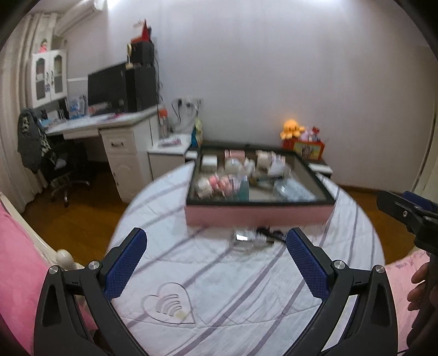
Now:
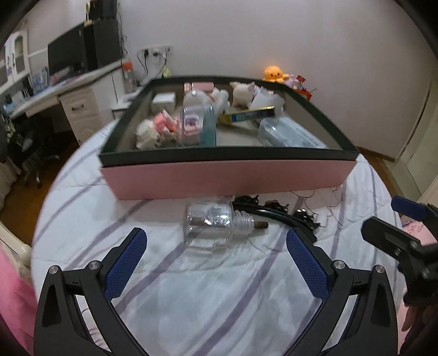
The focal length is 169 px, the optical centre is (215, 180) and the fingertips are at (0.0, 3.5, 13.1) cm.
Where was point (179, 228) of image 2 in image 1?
[226, 241]
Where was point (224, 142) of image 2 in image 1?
[252, 196]
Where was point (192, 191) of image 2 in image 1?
[234, 223]
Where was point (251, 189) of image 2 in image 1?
[266, 223]
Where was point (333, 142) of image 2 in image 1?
[321, 194]
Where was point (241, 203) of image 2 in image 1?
[260, 230]
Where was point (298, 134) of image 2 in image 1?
[297, 191]
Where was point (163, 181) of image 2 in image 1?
[219, 216]
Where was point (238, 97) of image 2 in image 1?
[260, 163]
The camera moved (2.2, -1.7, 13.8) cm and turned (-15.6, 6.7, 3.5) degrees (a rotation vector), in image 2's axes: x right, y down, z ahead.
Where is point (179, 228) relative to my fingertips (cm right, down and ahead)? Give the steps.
Match in image 1: (226, 241)
Lens distortion: too large to triangulate
Estimated depth ≈ 14.3 cm
Right of the camera ≈ -3.2 cm
Down from the camera ≈ 4.2 cm
Offset = (right, down, depth) − fingertips = (-3.2, 4.2, 14.3) − (0.0, 3.5, 13.1) = (-3.2, 0.7, 1.2) cm
Between the fingers? maybe
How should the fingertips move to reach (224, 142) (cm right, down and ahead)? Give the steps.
Match in image 1: (252, 196)
Lens distortion: small
Corrected for the turn = (252, 196) rotated by (15.6, -6.7, -3.5) degrees = (231, 148)
Shift in x = 231 − 224 = 7 px, too small to triangulate
Estimated depth ≈ 22.3 cm
Right of the camera = (x − centre x) × depth ÷ focal length = (224 − 215) × 22.3 ÷ 169 = 1.2 cm
Down from the camera = (y − centre y) × depth ÷ focal length = (142 − 180) × 22.3 ÷ 169 = -5.0 cm
Offset = (right, down, depth) − fingertips = (1.2, -5.0, 22.3) − (0.0, 3.5, 13.1) = (1.2, -8.5, 9.2) cm
Between the fingers? no
